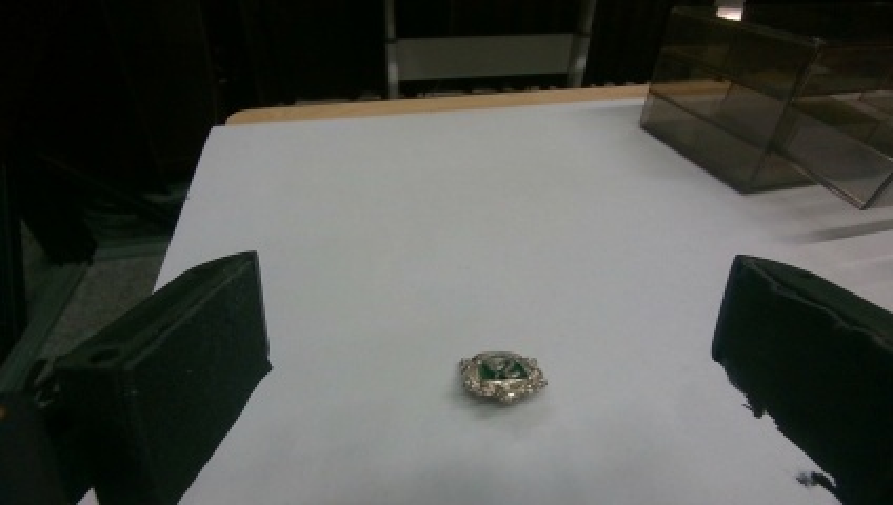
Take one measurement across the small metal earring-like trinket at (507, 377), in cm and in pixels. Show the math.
True size ≈ 3.4 cm
Opposite edges: (462, 377), (544, 377)
Size in the image = 544 - 462 = 82 px
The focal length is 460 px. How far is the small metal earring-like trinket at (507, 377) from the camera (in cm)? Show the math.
Depth = focal length · true size / size in the image = 460 · 3.4 / 82 = 19.1 cm
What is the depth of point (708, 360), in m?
0.214
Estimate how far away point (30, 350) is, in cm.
117.2
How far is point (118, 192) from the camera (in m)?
1.355
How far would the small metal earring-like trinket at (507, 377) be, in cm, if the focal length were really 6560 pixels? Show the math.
Depth = focal length · true size / size in the image = 6560 · 3.4 / 82 = 272.0 cm
